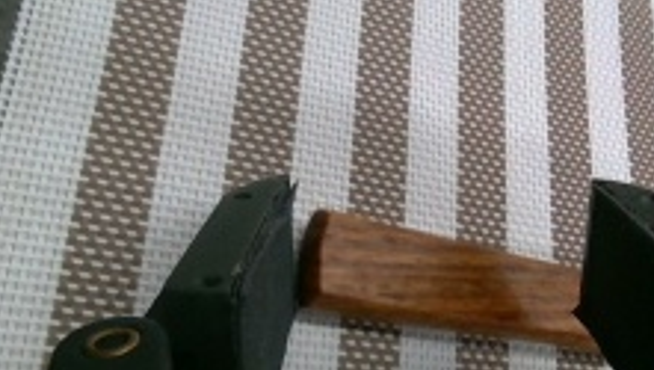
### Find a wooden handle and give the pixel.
x=430, y=282

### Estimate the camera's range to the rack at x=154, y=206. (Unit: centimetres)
There isn't a rack in this view.

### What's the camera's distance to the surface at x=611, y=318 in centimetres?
Close to 8.6 cm.

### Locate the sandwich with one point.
This photo doesn't show any sandwich.

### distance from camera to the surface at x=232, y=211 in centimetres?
Maybe 8.3 cm.

